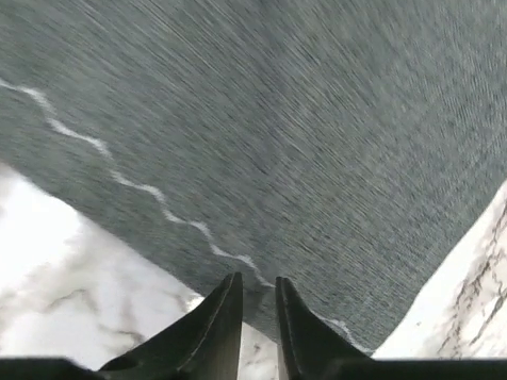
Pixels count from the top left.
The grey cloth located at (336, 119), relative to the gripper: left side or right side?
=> right
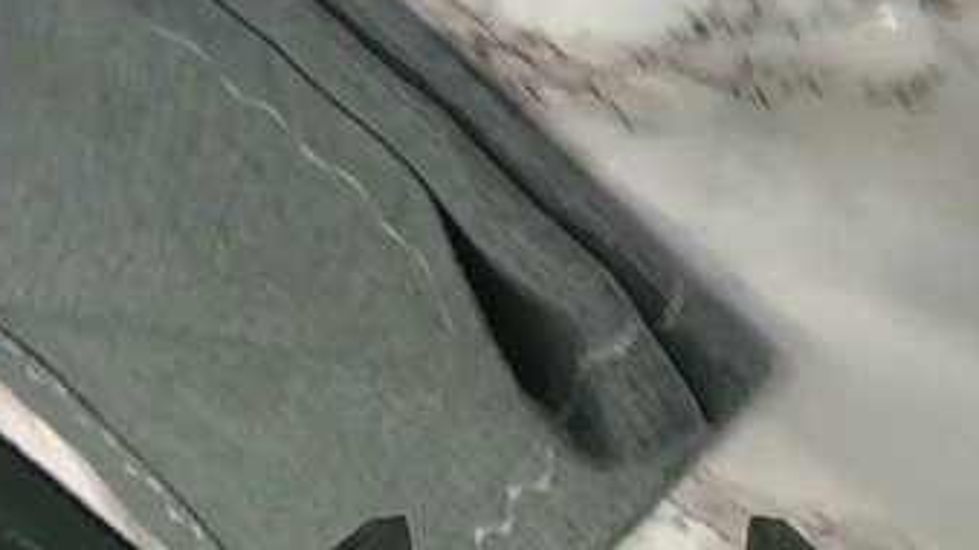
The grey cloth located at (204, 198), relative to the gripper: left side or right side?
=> left
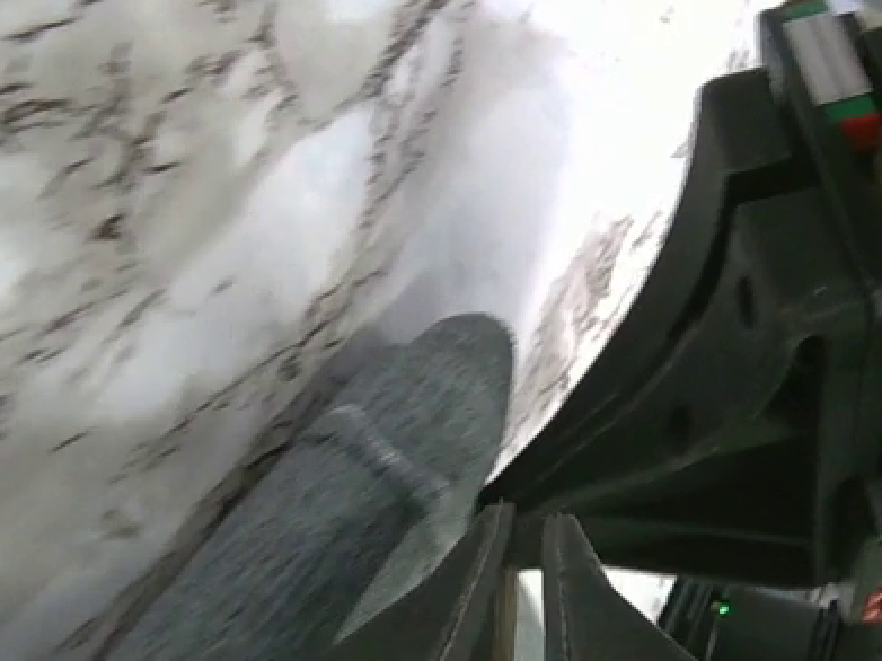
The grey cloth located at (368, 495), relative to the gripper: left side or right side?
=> left
